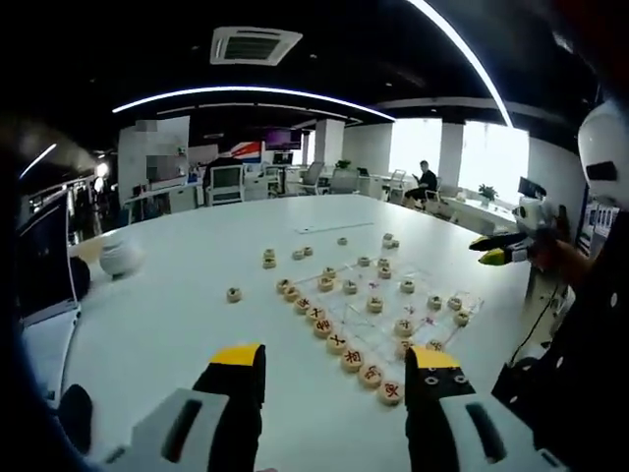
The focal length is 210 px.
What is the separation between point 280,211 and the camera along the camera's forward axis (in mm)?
831

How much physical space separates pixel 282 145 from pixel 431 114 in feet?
11.712

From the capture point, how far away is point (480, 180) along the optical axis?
10.810 ft

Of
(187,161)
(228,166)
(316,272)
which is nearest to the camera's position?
(316,272)

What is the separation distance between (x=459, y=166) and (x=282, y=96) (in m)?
4.310

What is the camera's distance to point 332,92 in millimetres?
3576

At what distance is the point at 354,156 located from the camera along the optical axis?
5.901 metres

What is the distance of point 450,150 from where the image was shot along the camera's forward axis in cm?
364.2

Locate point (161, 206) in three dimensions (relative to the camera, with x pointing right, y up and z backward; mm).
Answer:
(-3103, 868, -2822)

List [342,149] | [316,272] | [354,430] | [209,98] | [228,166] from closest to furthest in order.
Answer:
[354,430]
[316,272]
[228,166]
[209,98]
[342,149]

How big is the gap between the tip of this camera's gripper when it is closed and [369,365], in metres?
0.114

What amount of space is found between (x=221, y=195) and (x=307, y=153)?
444.3 cm

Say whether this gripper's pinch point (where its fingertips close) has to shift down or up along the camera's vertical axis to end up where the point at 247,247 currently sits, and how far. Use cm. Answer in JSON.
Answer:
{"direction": "up", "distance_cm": 6.7}

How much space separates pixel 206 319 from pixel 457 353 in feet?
1.173

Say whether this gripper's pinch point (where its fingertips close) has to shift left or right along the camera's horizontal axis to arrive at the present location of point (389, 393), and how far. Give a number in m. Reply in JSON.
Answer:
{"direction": "right", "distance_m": 0.062}

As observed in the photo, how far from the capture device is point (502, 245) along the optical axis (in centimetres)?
30.1

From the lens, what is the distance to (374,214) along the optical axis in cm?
86.6

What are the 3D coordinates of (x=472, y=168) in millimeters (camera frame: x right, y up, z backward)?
(3018, 1807, -3359)

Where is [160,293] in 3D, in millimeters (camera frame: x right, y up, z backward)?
(-315, -73, -286)

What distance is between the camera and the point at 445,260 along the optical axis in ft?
1.608

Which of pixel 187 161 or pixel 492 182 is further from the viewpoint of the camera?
pixel 492 182

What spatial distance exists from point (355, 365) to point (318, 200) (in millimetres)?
982

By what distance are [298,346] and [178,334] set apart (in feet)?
0.568

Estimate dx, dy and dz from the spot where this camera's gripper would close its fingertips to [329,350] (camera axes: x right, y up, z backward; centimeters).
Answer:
(0.3, -6.5, -10.4)

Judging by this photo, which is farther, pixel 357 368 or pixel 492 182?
pixel 492 182

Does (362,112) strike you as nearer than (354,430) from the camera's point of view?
No

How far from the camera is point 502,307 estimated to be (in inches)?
11.73
